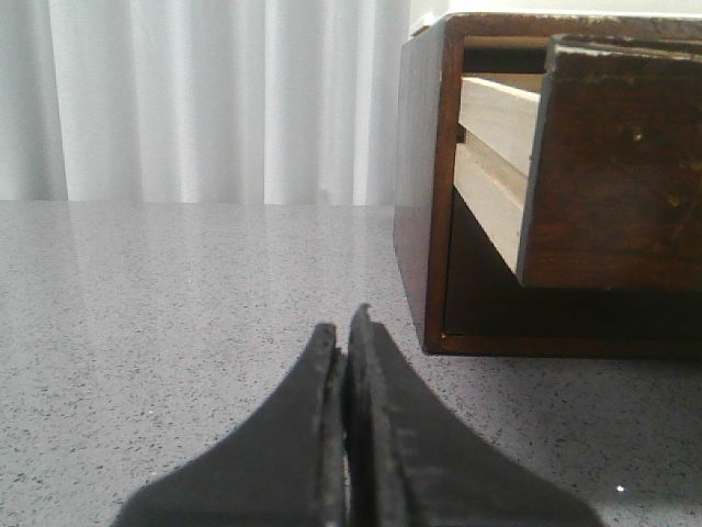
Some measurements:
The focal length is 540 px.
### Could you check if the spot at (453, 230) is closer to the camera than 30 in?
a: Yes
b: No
a

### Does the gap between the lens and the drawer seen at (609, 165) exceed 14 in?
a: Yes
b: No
b

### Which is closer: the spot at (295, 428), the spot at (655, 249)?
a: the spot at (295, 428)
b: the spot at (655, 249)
a

